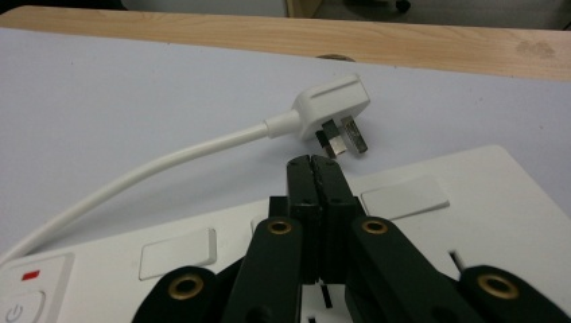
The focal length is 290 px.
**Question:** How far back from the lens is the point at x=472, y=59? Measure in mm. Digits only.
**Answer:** 226

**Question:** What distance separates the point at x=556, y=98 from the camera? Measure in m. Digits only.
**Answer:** 0.162

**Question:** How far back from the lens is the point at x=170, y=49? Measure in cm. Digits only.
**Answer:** 26.5

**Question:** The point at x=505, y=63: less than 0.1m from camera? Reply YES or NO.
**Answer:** NO

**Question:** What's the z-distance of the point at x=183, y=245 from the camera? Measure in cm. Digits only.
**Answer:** 11.1

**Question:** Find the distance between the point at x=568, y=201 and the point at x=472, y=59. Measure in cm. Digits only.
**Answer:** 14.1

